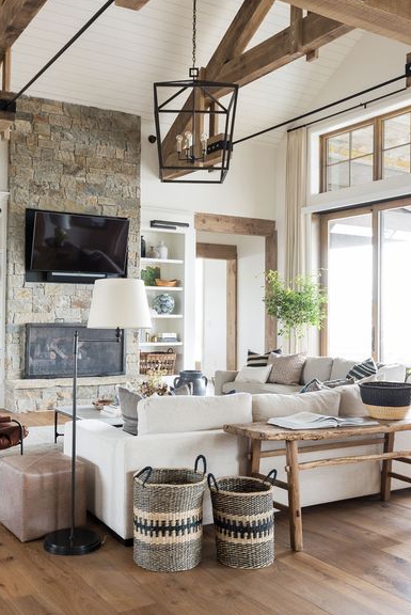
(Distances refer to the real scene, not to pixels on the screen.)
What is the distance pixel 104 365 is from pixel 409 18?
250 inches

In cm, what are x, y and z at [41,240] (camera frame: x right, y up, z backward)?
(-202, 82, -818)

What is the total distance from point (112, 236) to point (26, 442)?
11.0ft

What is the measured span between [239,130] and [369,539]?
725cm

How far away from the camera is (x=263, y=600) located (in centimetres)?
311

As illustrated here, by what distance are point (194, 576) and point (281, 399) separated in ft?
4.29

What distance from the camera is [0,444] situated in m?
4.50

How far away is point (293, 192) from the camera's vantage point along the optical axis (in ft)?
33.2

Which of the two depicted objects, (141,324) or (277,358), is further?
(277,358)

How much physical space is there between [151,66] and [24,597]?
22.5ft

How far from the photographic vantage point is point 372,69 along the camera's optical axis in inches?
345

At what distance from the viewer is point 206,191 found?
9.88m

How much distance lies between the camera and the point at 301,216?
998cm

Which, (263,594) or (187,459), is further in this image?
(187,459)

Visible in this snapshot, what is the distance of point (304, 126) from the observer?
988 cm

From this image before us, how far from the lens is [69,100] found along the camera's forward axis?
849 centimetres

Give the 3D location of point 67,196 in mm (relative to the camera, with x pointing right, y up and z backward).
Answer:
(-1746, 1402, -8454)

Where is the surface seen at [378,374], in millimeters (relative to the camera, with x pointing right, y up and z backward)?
(1464, -561, -5876)

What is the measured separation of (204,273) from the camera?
12.5 metres

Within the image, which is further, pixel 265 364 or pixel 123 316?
pixel 265 364

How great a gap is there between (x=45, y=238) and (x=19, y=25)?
2859 mm

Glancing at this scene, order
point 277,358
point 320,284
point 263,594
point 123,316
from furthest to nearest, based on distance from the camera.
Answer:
point 320,284 → point 277,358 → point 123,316 → point 263,594

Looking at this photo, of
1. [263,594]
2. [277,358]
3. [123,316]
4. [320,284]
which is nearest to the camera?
[263,594]
